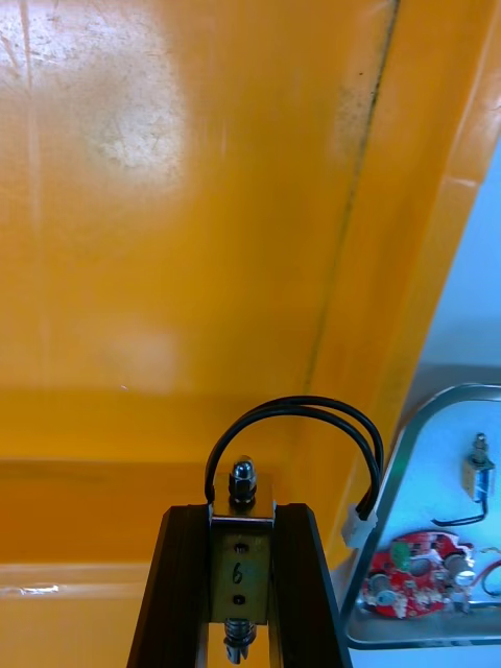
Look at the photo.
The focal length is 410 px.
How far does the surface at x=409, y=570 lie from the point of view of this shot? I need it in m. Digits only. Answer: 0.323
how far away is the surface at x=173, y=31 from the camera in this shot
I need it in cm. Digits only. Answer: 17.2
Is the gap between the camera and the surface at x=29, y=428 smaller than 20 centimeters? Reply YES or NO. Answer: NO.
